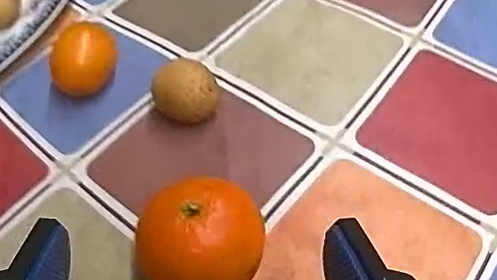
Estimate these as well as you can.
Which is the smaller object in reality, the tan fruit located at (187, 91) or the orange located at (199, 229)?
A. the tan fruit
B. the orange
A
Hey, how would you shift the orange located at (199, 229) so it ends up where the tan fruit located at (187, 91) is? Use the camera's left/right, up/down and forward/back.
A. left by 0.00m / down by 0.04m / forward by 0.05m
B. left by 0.00m / up by 0.04m / forward by 0.05m
B
